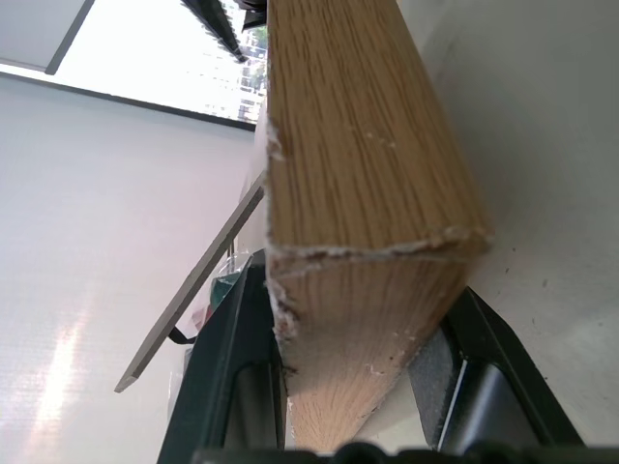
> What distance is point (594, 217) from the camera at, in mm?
I'd estimate 80 mm.
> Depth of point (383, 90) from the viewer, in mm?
66 mm, roughly.
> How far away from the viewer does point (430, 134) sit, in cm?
6.1 cm or so.
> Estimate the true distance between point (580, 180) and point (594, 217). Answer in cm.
I get 0.9 cm.
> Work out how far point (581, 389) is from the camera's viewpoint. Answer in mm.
Its depth is about 77 mm.
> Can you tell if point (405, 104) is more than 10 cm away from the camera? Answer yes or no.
no
